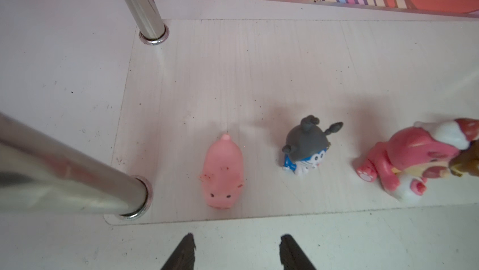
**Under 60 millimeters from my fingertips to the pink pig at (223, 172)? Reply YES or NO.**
YES.

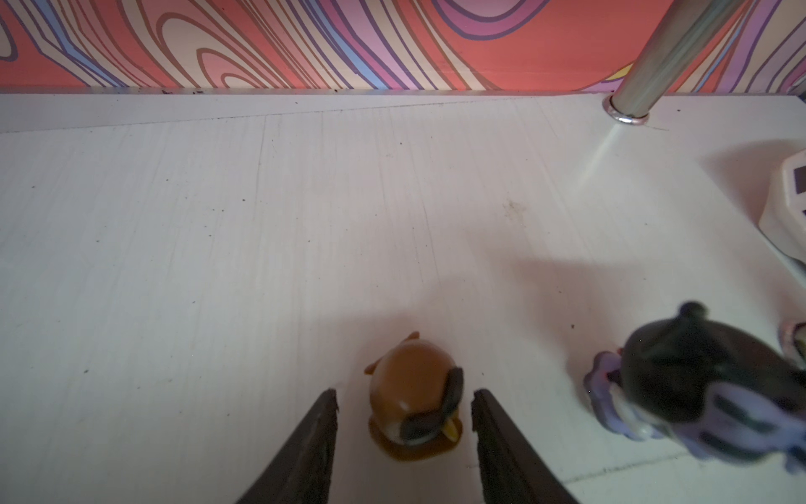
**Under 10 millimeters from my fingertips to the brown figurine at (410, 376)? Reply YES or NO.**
NO.

